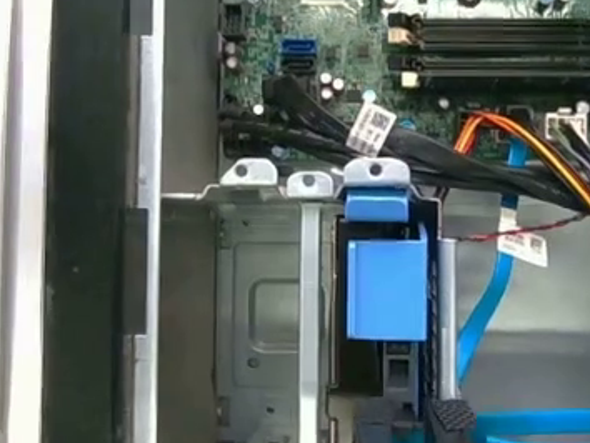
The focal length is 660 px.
Input: Please verify whether the lens is less than 10 cm from the spot at column 547, row 272.
(A) Yes
(B) No
Output: (B)
Input: Tell me which of the spot at column 369, row 62 and the spot at column 424, row 222 sits nearer to the lens.
(A) the spot at column 424, row 222
(B) the spot at column 369, row 62
Output: (A)
Input: Give me the direct distance from the spot at column 547, row 272 to the spot at column 300, row 109.
(A) 15.3 cm
(B) 25.8 cm
(C) 43.6 cm
Output: (A)
Input: The spot at column 5, row 69: less than 27 cm from camera?
(A) Yes
(B) No
Output: (B)
Input: distance camera the spot at column 300, row 109
(A) 15.3 cm
(B) 26.5 cm
Output: (B)
Input: Tell me the distance from the viewpoint to the spot at column 52, row 110.
(A) 16.9 cm
(B) 29.6 cm
Output: (A)
Input: Say how far the spot at column 5, row 69 is from the spot at column 175, row 418.
(A) 45.6 cm
(B) 21.3 cm
(C) 97.5 cm
Output: (B)
Input: How far does the camera sit from the spot at column 175, row 418?
(A) 183.8 cm
(B) 95.6 cm
(C) 49.7 cm
(D) 25.9 cm
Output: (D)
